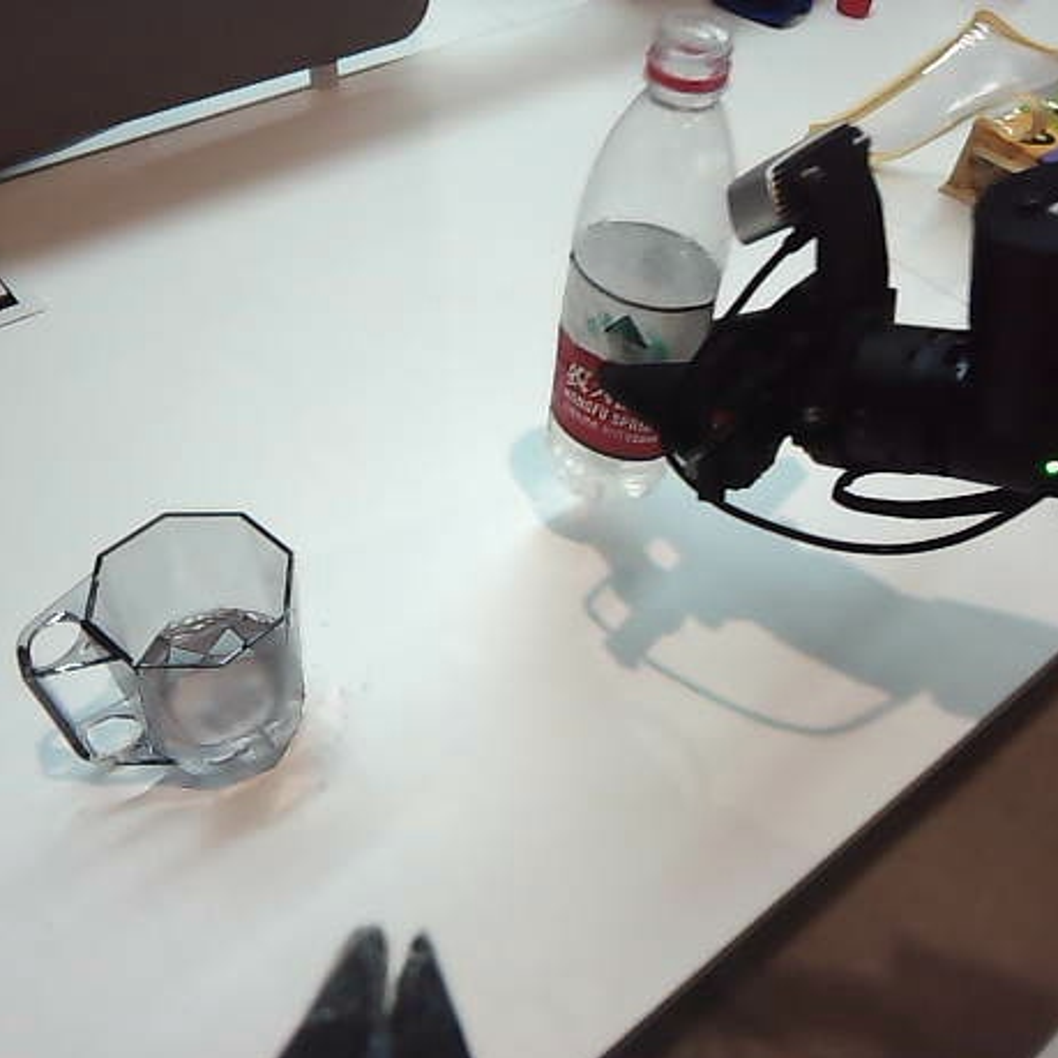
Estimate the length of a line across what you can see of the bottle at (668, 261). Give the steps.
Real span ≈ 6.4 cm
Opposite edges: (575, 241), (721, 273)
Apparent span = √((721 - 575)² + (273 - 241)²) = 149 px
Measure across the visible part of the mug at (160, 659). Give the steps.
Real span ≈ 10.9 cm
Opposite edges: (160, 517), (160, 764)
Apparent span = 764 - 517 = 247 px
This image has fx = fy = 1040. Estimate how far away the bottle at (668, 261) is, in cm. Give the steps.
Distance from the camera = focal length × real span / apparent span = 1040 × 6.4 / 149 = 44.7 cm
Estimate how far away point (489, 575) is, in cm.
54.8
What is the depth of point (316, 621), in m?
0.524
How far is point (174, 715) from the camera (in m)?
0.414
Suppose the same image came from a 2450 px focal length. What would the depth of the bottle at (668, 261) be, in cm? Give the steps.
Distance from the camera = focal length × real span / apparent span = 2450 × 6.4 / 149 = 105.2 cm
